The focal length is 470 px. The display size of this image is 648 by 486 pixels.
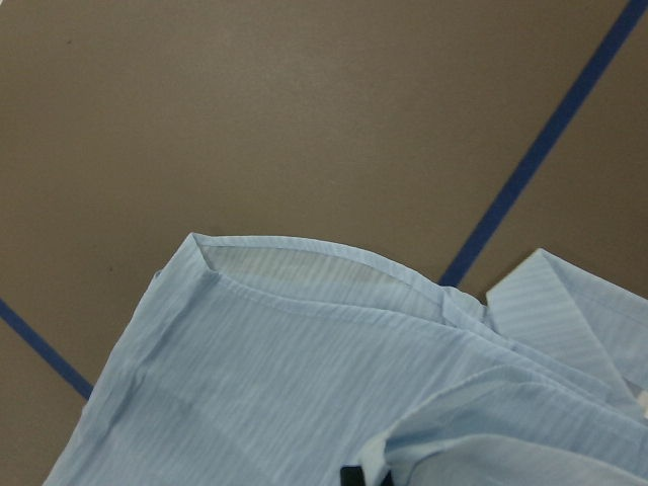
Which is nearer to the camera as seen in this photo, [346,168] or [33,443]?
[346,168]

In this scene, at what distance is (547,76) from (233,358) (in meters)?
0.244

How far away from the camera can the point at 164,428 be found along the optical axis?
11.51 inches

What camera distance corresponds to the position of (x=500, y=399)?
0.244m

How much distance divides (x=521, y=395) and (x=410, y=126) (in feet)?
0.525

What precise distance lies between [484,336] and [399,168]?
10.5 centimetres

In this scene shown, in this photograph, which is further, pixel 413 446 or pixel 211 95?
pixel 211 95

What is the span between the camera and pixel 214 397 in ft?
0.940

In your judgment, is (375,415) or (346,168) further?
(346,168)

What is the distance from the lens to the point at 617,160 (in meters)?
0.247

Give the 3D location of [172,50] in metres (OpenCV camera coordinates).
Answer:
(-0.106, -0.133, 0.324)

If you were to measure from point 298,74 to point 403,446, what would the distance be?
22.4cm

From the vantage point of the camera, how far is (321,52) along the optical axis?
296mm

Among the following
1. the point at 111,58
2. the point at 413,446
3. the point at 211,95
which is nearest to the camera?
the point at 413,446

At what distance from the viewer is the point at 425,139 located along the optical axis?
27.2 cm

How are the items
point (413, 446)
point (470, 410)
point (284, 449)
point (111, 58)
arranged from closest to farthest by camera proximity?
point (413, 446) → point (470, 410) → point (284, 449) → point (111, 58)

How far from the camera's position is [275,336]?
28.1 cm

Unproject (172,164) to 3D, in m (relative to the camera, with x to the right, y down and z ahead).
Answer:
(-0.102, -0.052, 0.313)

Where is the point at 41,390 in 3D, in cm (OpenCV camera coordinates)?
(-19.4, 10.1, 31.8)

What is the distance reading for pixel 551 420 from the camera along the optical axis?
241mm

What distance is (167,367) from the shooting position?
0.297m

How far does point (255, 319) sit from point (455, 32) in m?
0.208

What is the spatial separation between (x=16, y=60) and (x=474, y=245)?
362mm
